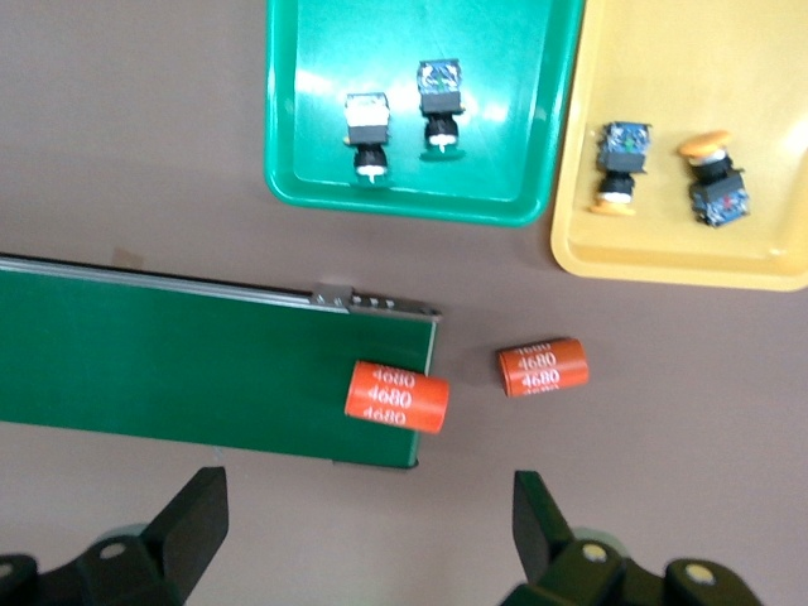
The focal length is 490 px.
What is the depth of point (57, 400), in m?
0.444
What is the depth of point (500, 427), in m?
0.534
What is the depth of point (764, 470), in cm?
54.9
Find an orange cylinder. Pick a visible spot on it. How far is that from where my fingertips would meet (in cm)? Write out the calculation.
Where the fingertips would meet: pixel (375, 482), depth ≈ 16.4 cm
Orange cylinder: pixel (385, 394), depth ≈ 41.6 cm
Forward = object depth - fingertip depth = 41.6 - 16.4 = 25.2 cm
Right of the fingertips ≈ -0.7 cm
Down from the fingertips ≈ 1.6 cm
Total distance = √(forward² + right² + down²) = √(25.2² + (-0.7)² + 1.6²) = 25.3 cm
